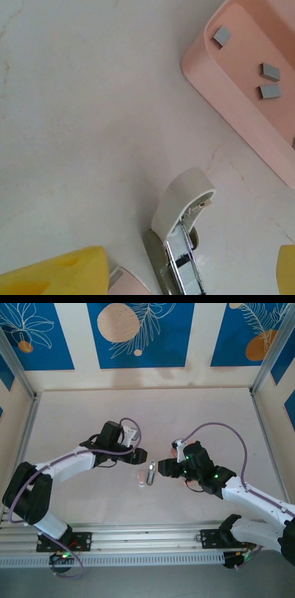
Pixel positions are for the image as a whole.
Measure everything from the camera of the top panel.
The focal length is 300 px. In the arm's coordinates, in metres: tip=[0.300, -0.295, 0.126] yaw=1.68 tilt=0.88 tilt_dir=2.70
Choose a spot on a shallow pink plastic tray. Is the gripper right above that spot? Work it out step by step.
Shallow pink plastic tray: at (248, 130)
Spot straight below the gripper: (97, 247)
Error right in the picture: about 0.112 m
Error up in the picture: about 0.089 m
Picture right, in the arm's axes = (cos(yaw), sin(yaw)) = (cos(1.68), sin(1.68)) = (-0.109, 0.994)
Picture up, in the arm's axes = (-sin(yaw), cos(yaw)) = (-0.994, -0.109)
Move = error right * picture right + error up * picture up = 0.112 * (-0.109, 0.994) + 0.089 * (-0.994, -0.109) = (-0.101, 0.102) m
Goal = tip + move = (0.300, -0.295) + (-0.101, 0.102) = (0.199, -0.193) m
Distance to move = sqrt((-0.101)^2 + 0.102^2) = 0.144 m
Lined up (within 0.02 m)? 0.144 >= 0.02, so no
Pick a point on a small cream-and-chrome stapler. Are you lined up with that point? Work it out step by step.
Small cream-and-chrome stapler: at (181, 251)
Spot straight below the gripper: (97, 247)
Error right in the picture: about 0.050 m
Error up in the picture: about -0.003 m
Picture right, in the arm's axes = (cos(yaw), sin(yaw)) = (cos(1.68), sin(1.68)) = (-0.109, 0.994)
Picture up, in the arm's axes = (-sin(yaw), cos(yaw)) = (-0.994, -0.109)
Move = error right * picture right + error up * picture up = 0.050 * (-0.109, 0.994) + (-0.003) * (-0.994, -0.109) = (-0.002, 0.050) m
Goal = tip + move = (0.300, -0.295) + (-0.002, 0.050) = (0.298, -0.245) m
Distance to move = sqrt((-0.002)^2 + 0.050^2) = 0.050 m
Lined up (within 0.02 m)? 0.050 >= 0.02, so no
